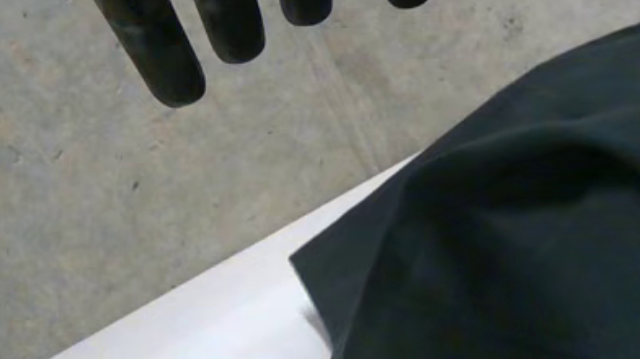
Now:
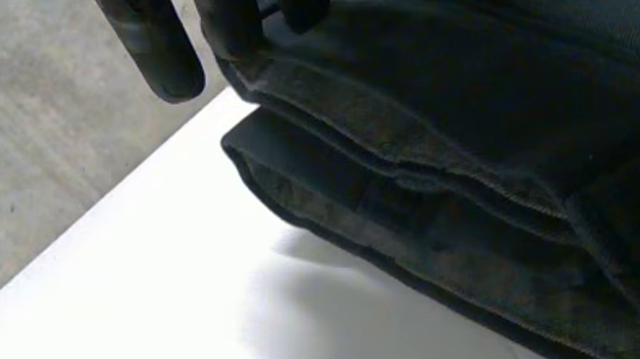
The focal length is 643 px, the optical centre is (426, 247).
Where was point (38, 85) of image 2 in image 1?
[365, 78]
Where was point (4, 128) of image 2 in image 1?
[334, 103]
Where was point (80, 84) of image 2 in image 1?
[392, 83]
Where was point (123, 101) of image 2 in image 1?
[416, 104]
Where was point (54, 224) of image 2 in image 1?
[343, 183]
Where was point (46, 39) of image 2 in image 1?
[380, 46]
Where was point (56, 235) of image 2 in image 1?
[342, 192]
